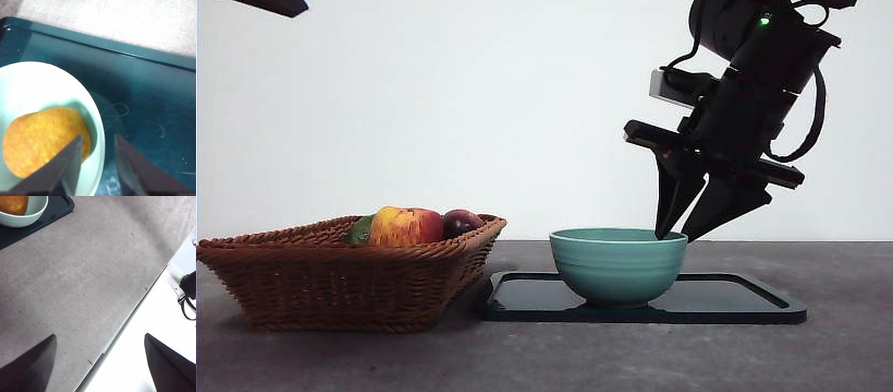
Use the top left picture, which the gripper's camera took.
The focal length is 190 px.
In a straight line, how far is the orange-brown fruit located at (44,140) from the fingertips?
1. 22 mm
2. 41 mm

2

